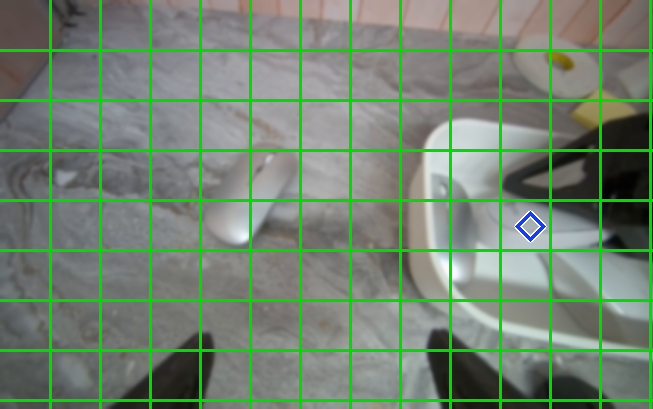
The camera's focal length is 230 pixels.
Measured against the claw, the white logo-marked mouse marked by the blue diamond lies right.
